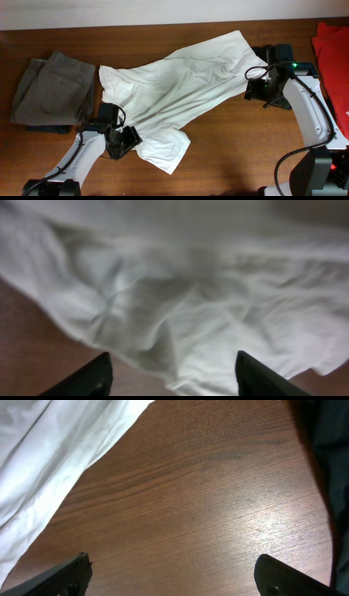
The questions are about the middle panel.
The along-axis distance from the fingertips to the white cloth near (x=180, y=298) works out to 1.9 cm.
